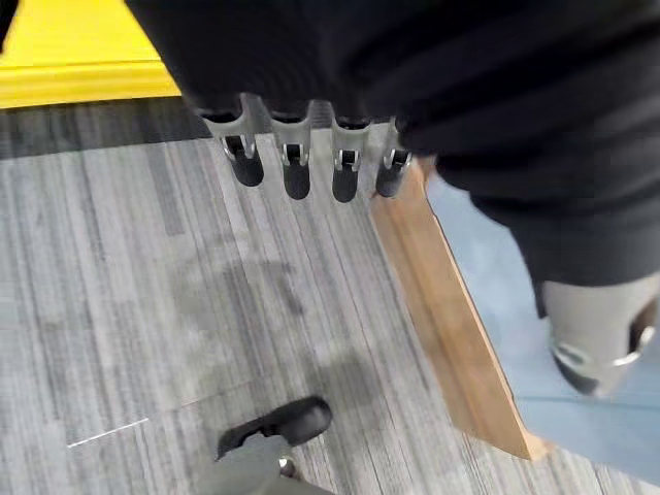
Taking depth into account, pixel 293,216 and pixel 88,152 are 0.380 m apart.
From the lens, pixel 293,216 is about 0.661 m away.
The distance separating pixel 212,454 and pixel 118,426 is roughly 0.164 m.
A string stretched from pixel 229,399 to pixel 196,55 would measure 0.620 m.
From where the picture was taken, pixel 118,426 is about 0.546 m away.
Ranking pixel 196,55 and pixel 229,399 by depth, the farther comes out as pixel 229,399.
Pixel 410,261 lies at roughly 0.650 m from the camera.
